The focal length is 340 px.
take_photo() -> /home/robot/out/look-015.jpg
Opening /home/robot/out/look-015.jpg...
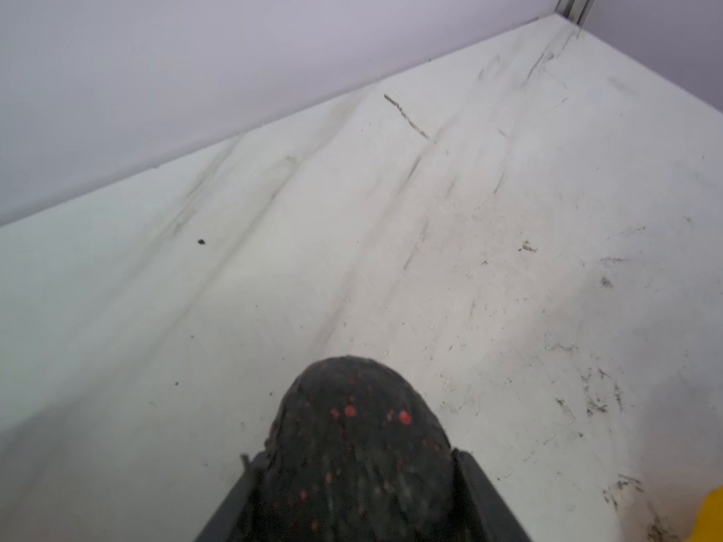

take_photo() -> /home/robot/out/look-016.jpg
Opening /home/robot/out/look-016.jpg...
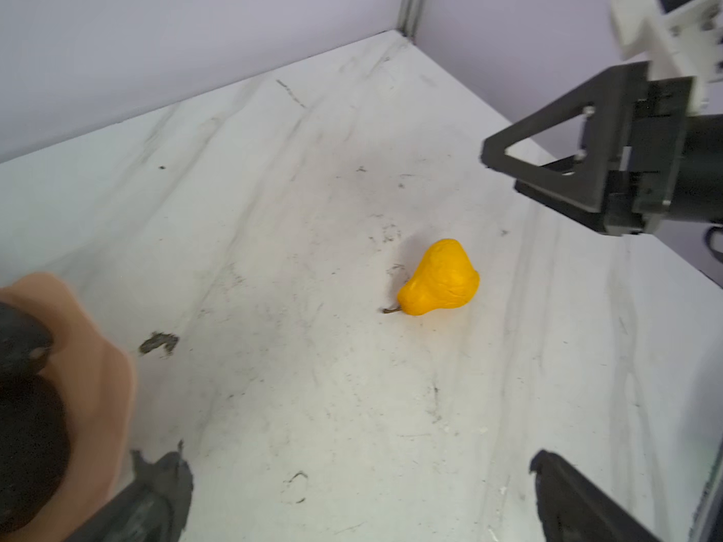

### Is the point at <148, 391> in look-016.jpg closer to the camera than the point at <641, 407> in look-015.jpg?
no

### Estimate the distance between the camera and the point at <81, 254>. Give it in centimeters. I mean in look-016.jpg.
35 centimetres

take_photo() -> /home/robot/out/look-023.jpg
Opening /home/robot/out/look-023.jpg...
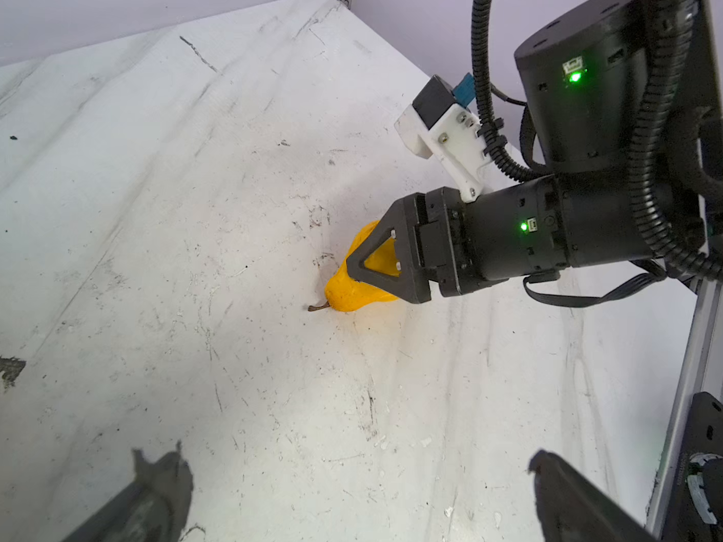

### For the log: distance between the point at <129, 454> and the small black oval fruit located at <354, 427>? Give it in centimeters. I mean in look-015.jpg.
18 centimetres

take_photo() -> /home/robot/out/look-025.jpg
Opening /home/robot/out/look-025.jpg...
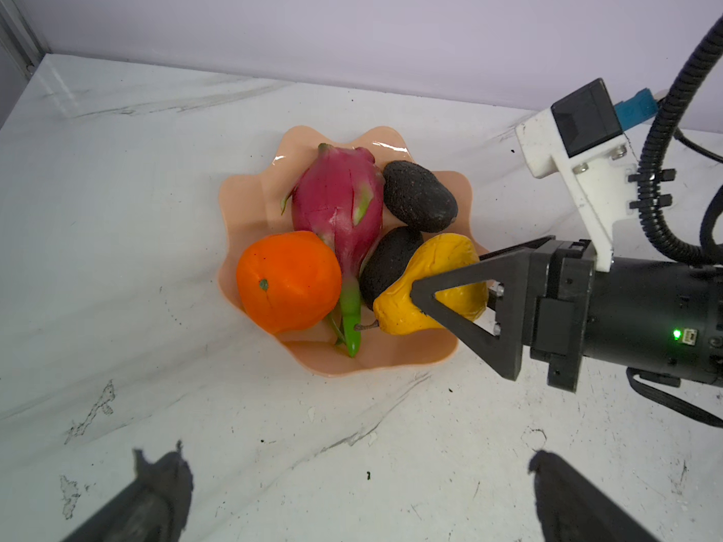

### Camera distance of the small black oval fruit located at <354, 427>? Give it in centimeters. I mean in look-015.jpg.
7 centimetres

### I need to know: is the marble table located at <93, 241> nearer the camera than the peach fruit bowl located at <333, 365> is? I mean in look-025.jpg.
no

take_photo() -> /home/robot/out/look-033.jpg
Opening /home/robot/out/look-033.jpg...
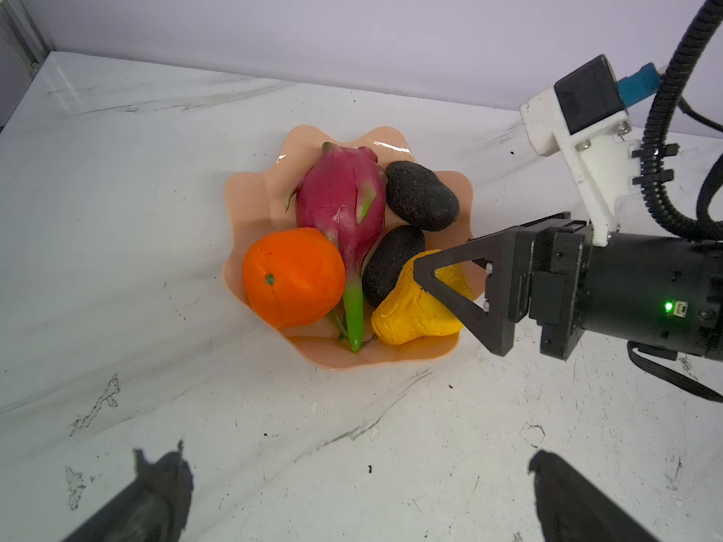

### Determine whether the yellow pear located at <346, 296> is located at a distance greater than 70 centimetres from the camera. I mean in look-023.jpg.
no

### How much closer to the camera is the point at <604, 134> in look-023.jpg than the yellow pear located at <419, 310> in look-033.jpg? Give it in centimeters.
9 centimetres

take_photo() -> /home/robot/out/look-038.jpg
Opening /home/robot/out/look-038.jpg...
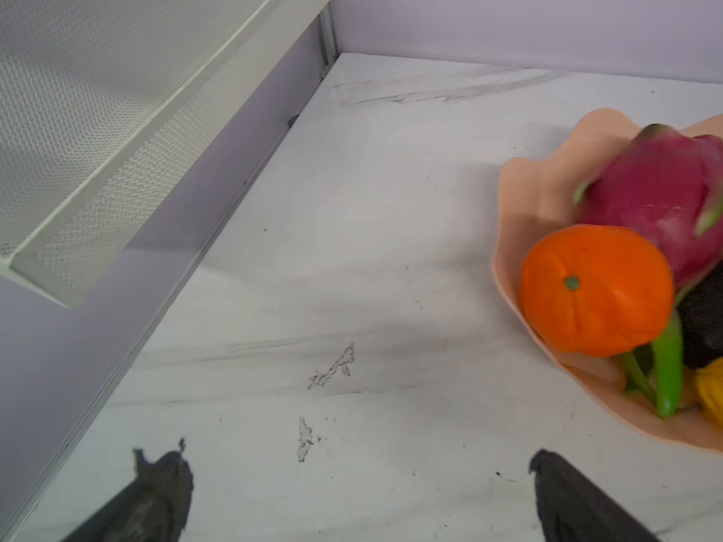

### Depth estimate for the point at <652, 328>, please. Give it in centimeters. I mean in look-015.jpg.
22 centimetres

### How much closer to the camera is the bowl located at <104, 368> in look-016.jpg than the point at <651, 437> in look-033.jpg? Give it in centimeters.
7 centimetres

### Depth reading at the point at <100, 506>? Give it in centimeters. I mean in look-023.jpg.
21 centimetres

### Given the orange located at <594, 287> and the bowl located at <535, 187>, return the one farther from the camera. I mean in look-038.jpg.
the bowl

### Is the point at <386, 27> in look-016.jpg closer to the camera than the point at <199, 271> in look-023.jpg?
no

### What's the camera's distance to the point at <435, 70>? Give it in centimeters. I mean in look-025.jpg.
51 centimetres

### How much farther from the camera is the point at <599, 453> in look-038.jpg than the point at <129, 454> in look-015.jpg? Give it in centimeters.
4 centimetres

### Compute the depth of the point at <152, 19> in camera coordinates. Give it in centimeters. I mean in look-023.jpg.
44 centimetres

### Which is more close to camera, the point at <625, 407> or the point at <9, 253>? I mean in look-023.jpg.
the point at <9, 253>

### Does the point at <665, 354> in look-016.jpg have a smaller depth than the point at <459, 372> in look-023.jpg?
no

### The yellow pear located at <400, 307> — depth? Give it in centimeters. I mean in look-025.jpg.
23 centimetres

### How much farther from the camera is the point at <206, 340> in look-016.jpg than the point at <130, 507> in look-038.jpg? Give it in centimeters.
25 centimetres

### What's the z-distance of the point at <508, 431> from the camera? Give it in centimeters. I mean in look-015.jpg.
19 centimetres

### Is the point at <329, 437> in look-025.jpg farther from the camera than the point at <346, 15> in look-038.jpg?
no

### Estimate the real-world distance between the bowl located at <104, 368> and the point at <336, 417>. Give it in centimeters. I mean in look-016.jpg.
18 centimetres

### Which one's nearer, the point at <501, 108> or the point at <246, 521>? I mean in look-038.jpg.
the point at <246, 521>

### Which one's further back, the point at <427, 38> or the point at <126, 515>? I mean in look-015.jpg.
the point at <427, 38>

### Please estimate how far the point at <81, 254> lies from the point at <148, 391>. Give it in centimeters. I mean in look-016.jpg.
16 centimetres

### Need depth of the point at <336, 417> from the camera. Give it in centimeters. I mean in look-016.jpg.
31 centimetres

